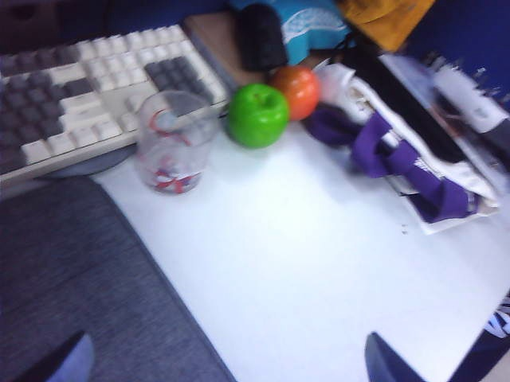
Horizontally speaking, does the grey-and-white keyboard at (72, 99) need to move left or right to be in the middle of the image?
Right.
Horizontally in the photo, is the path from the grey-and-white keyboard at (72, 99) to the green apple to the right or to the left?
Right.
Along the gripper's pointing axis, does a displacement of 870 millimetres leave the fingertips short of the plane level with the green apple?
No.
